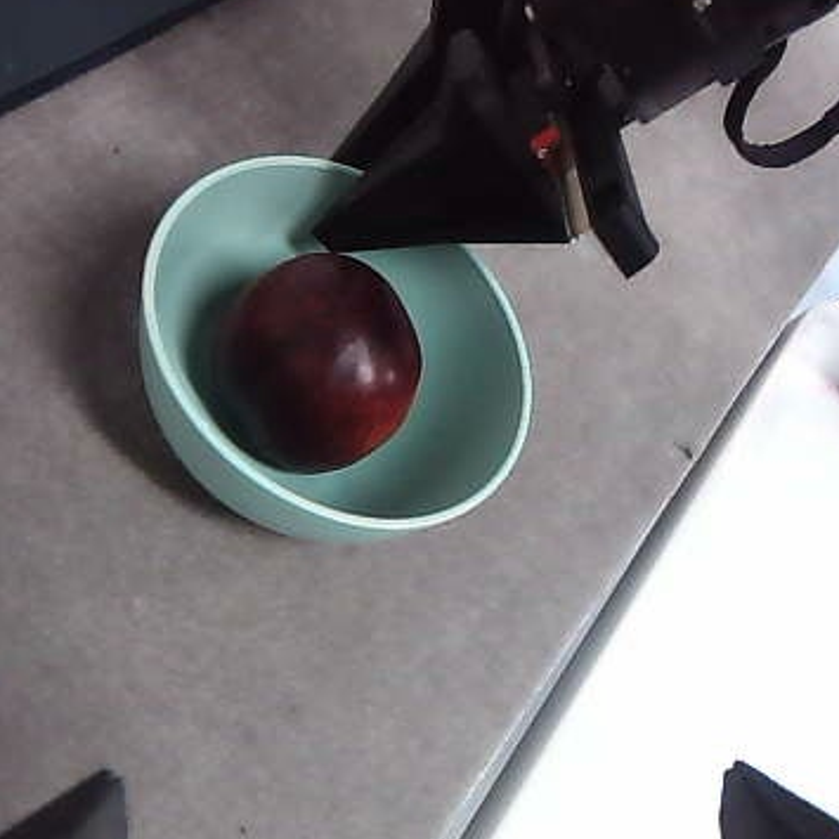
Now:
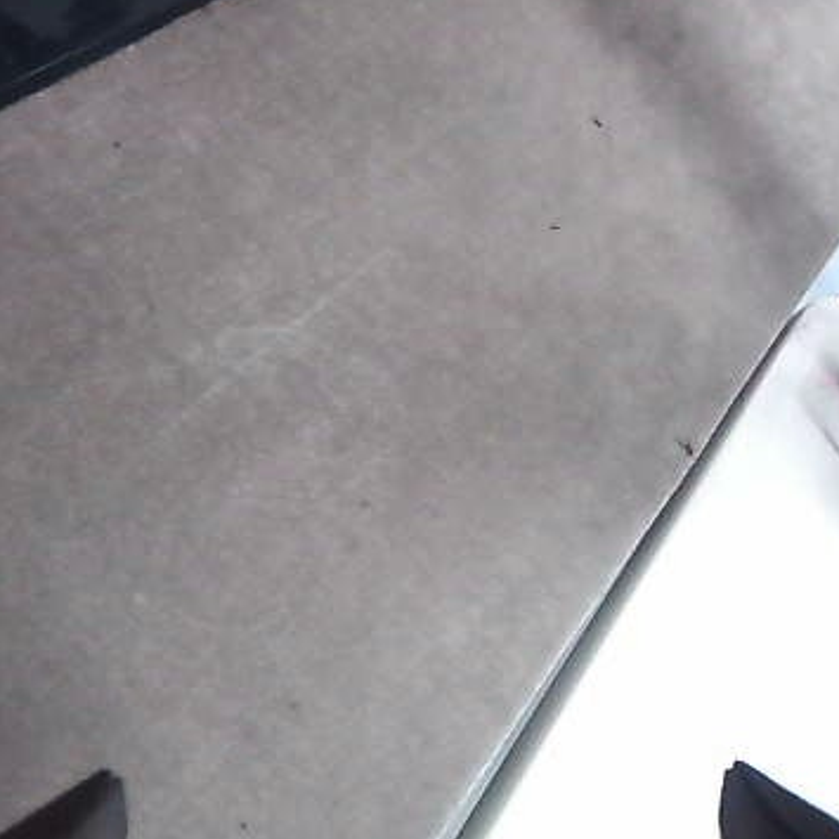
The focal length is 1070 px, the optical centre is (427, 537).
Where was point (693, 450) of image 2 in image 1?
[692, 453]
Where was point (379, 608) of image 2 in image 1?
[378, 611]
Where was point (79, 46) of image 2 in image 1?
[78, 52]
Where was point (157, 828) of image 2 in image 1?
[156, 831]
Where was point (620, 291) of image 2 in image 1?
[619, 295]
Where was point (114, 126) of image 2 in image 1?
[113, 132]
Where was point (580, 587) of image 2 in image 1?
[580, 590]
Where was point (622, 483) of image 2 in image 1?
[622, 486]
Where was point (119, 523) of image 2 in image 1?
[118, 527]
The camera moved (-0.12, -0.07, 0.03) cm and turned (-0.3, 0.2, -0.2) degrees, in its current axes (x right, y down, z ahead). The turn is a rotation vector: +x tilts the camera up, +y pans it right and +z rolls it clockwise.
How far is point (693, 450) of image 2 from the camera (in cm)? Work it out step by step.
In image 1: (692, 453)
Lens distortion: small
Without the rotation = (692, 453) rotated by (0.3, -0.2, 0.2) degrees = (688, 448)
Shift in x = 688 - 693 = -5 px, too small to triangulate
Depth by eye ≈ 44.0 cm
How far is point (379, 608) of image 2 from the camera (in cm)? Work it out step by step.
In image 1: (378, 611)
Lens distortion: small
Without the rotation = (378, 611) rotated by (0.3, -0.2, 0.2) degrees = (374, 605)
Shift in x = 374 - 379 = -5 px, too small to triangulate
Depth by eye ≈ 34.2 cm
